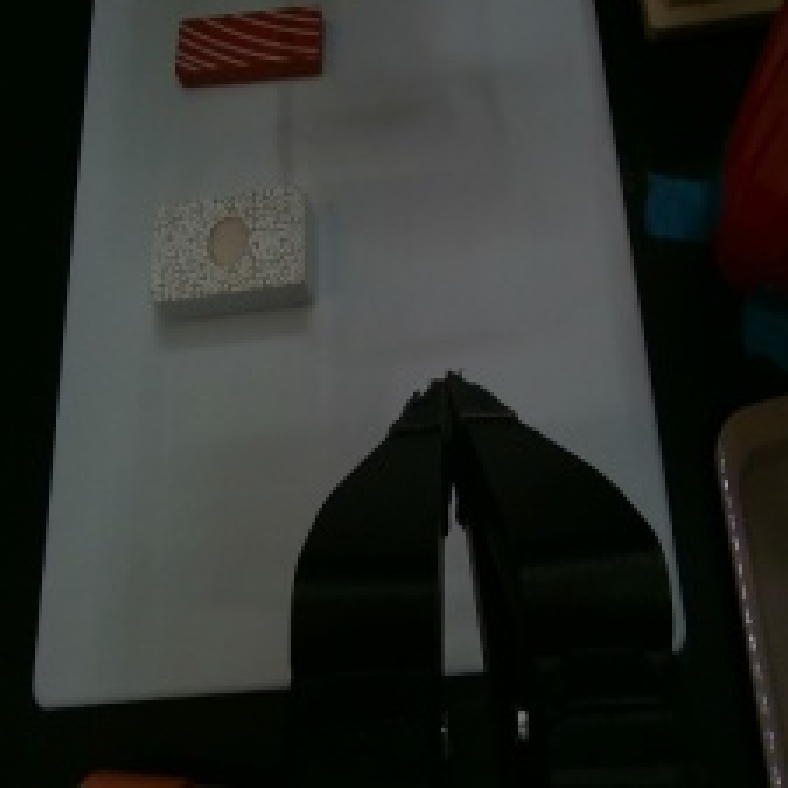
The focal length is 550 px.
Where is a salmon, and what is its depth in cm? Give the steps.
Location: (250, 47)
Edges: (178, 55), (324, 39)
Size in pixels = sqrt((324 - 178)^2 + (55 - 39)^2) = 147 px
True size: about 7.4 cm
Distance = focal length * true size / size in pixels = 550 * 7.4 / 147 = 27.7 cm
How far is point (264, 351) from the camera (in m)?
0.247
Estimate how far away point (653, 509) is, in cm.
22.3
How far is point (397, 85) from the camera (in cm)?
27.5
